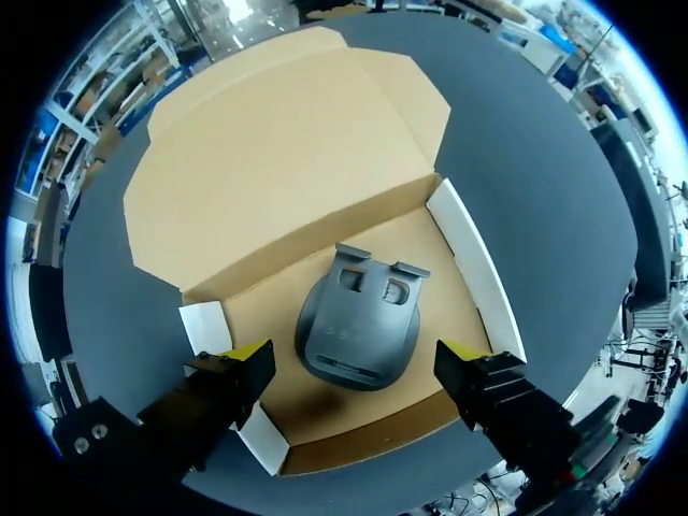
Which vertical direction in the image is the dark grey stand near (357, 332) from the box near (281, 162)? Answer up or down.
down
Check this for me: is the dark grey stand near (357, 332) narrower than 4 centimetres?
no
